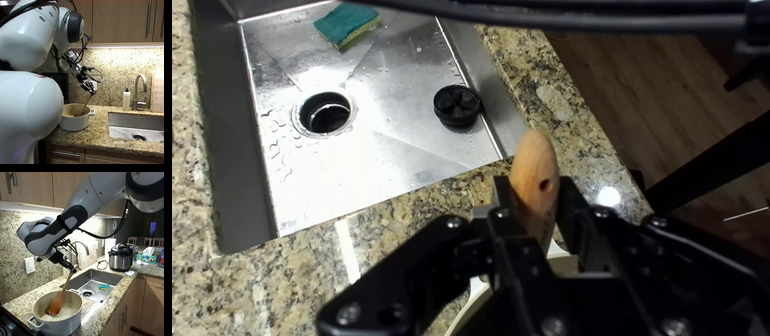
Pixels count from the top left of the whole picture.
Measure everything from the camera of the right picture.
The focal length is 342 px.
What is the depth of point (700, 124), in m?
1.50
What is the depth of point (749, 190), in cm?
138.2
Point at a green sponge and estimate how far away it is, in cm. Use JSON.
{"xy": [344, 23], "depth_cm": 67.7}
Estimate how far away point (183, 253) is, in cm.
36.6
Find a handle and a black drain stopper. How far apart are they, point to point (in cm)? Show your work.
Handle: at (533, 163), depth ≈ 15.2 cm
Black drain stopper: at (457, 105), depth ≈ 61.8 cm
Offset in the image plane ≈ 12.4 cm
Depth offset = 61.8 − 15.2 = 46.6 cm
Distance = √(offset in the image plane² + depth offset²) = √(12.4² + 46.6²) = 48.2 cm
